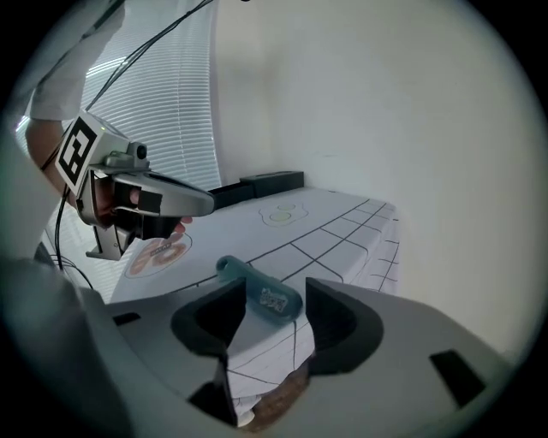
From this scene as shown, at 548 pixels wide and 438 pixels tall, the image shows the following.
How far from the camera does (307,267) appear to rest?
0.145m

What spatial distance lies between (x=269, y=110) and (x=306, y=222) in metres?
0.655

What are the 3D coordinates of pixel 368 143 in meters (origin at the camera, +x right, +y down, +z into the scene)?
(0.262, -0.206, 0.285)

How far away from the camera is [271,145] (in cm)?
64.7

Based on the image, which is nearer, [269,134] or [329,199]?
[329,199]

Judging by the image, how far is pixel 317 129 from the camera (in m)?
0.404

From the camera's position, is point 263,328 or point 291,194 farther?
point 291,194

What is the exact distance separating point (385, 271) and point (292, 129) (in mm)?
609

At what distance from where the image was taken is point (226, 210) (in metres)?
0.363

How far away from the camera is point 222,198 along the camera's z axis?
0.375 meters

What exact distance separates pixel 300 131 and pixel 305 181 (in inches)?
8.41

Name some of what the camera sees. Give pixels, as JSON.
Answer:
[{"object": "knife", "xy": [259, 291]}]

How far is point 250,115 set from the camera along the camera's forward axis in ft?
1.811

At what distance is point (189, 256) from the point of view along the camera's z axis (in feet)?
0.587

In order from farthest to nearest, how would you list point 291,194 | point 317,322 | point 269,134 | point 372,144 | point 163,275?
point 269,134, point 291,194, point 372,144, point 163,275, point 317,322

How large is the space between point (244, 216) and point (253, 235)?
0.099 metres

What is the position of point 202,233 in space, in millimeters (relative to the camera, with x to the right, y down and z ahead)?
(-150, 34, 248)

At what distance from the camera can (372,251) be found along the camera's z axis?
17.1 cm
